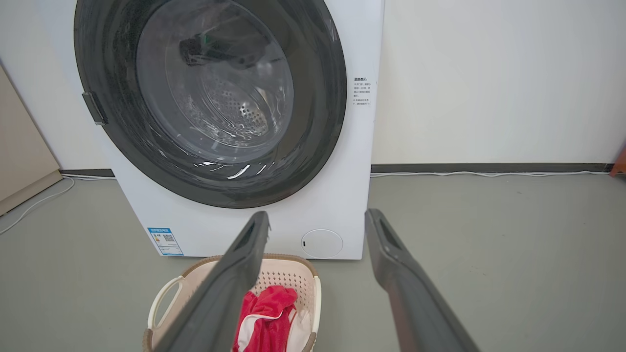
The distance between the camera and the basket located at (288, 269) comes out to 556mm.
By my estimate, the point at (509, 88) is 838mm from the camera.
Along the viewing axis, the point at (59, 184) lies beyond the point at (113, 275) by 499mm.
The depth of the point at (406, 231) is 759mm.
Of the pair the point at (83, 89) and the point at (524, 84), the one farther out is the point at (524, 84).
The distance between the camera and the point at (194, 137) comes out to 541mm.
